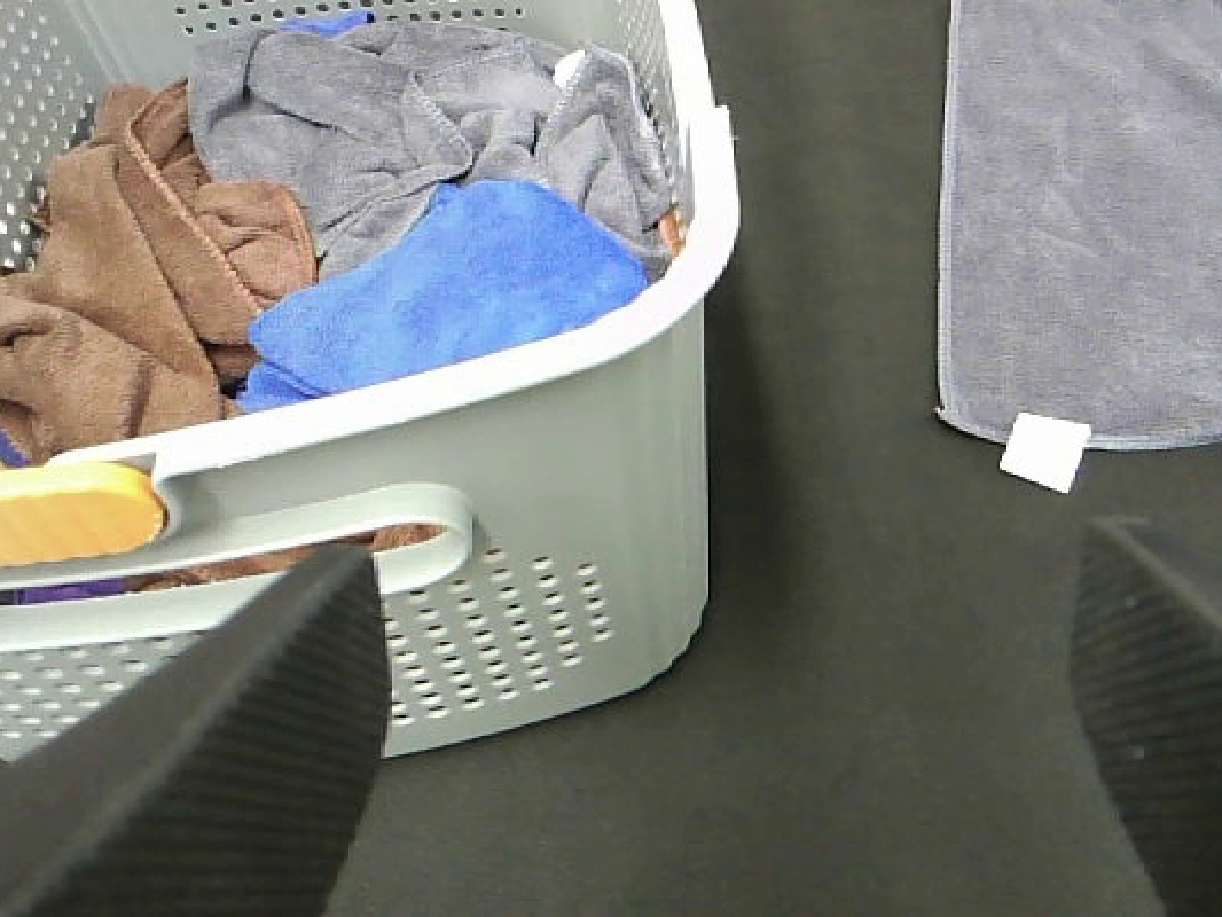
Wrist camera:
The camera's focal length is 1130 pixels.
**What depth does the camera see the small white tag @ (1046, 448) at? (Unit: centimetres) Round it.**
43cm

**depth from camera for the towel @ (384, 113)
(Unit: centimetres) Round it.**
48cm

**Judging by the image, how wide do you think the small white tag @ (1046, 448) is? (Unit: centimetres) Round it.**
3cm

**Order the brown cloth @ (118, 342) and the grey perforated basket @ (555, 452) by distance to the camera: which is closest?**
The grey perforated basket

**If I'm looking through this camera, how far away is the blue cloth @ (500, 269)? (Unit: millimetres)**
415mm

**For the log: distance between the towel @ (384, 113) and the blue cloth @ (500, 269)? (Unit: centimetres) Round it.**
11cm

